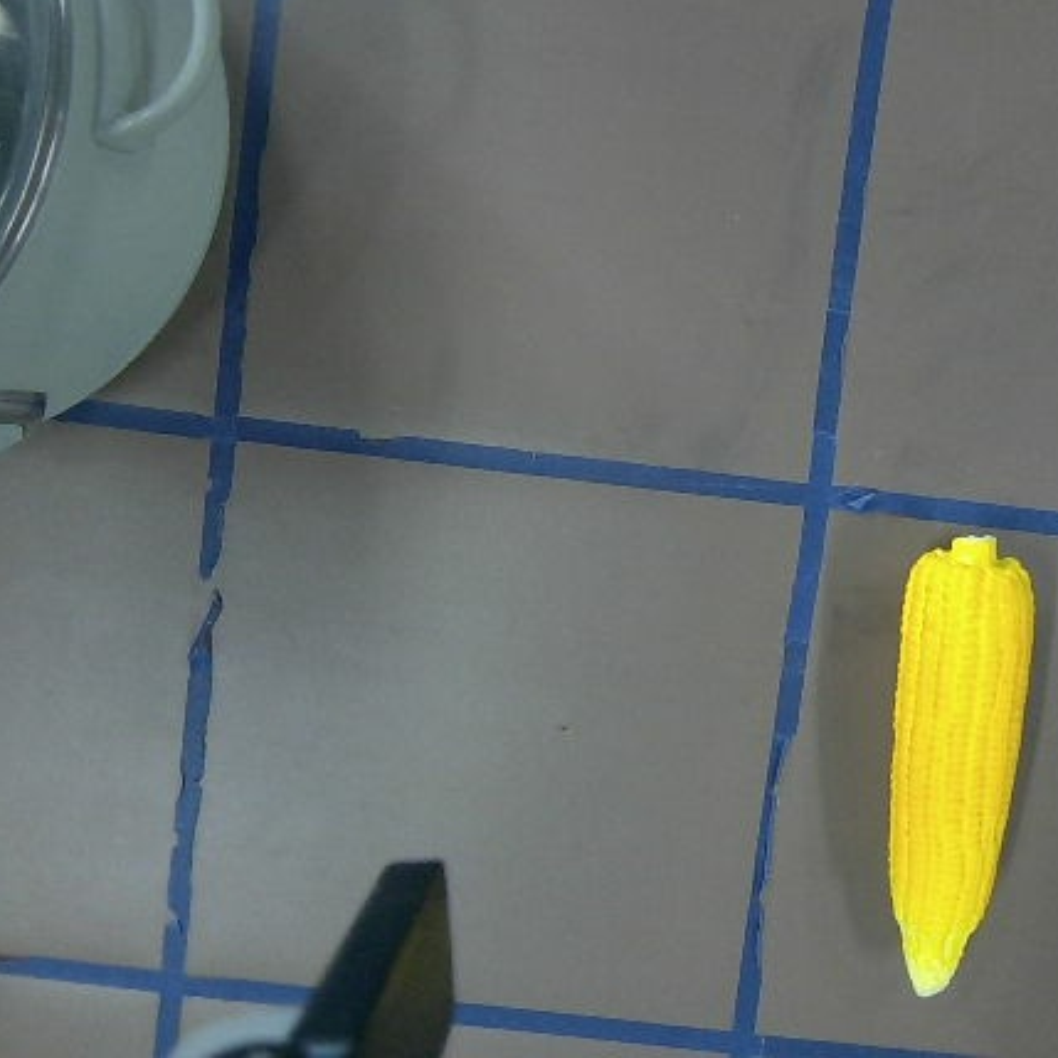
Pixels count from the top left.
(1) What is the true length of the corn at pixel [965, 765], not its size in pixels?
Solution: roughly 7.3 in
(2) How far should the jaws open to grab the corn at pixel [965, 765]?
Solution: roughly 1.9 in
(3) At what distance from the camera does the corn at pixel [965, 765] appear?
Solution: roughly 17.2 in
